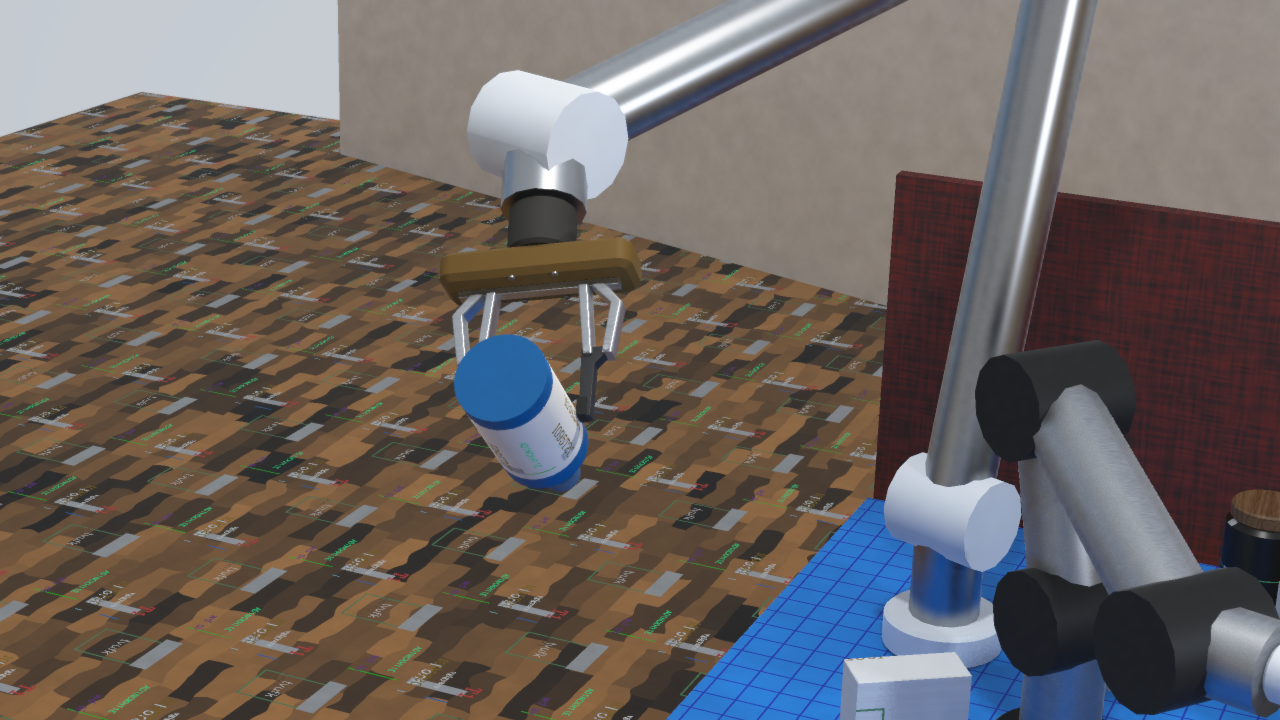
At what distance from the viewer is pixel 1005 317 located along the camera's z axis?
199.5 centimetres

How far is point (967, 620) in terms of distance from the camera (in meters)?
2.072

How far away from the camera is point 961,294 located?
2023 millimetres

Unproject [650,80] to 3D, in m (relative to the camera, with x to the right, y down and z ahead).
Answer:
(0.008, -0.222, 1.747)

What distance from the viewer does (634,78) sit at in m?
1.744

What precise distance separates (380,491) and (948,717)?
2883 mm

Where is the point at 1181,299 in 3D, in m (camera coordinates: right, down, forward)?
(0.565, -0.063, 2.290)

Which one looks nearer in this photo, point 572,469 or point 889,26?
point 572,469

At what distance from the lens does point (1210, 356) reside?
7.532 feet

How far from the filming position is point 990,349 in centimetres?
200.0

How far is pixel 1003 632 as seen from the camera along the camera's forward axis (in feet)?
6.067

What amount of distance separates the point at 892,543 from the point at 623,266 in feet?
2.551

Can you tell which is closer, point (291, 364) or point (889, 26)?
point (291, 364)

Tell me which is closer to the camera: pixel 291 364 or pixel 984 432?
pixel 984 432

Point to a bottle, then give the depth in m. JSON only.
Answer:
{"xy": [522, 412], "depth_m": 1.540}

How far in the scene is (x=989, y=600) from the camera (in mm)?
2207

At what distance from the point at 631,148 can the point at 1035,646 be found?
174.55 inches

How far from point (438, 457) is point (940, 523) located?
8.883 feet
